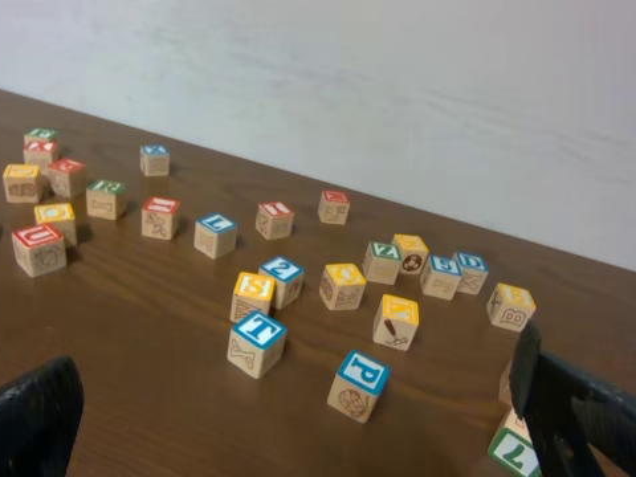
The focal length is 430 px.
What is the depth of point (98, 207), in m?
0.440
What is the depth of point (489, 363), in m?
0.365
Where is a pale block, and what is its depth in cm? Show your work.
Pixel: (512, 306)
Edges: (504, 328), (517, 288)
Size in the image = √((517 − 504)² + (328 − 288)²) = 42 px
Real size ≈ 4.1 cm
Depth = focal length × real size / size in the image = 430 × 4.1 / 42 = 42.0 cm
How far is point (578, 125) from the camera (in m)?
0.515
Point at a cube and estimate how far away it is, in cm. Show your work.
Pixel: (288, 273)
Edges: (275, 257), (293, 300)
Size in the image = √((293 − 275)² + (300 − 257)²) = 47 px
Real size ≈ 4.1 cm
Depth = focal length × real size / size in the image = 430 × 4.1 / 47 = 37.5 cm
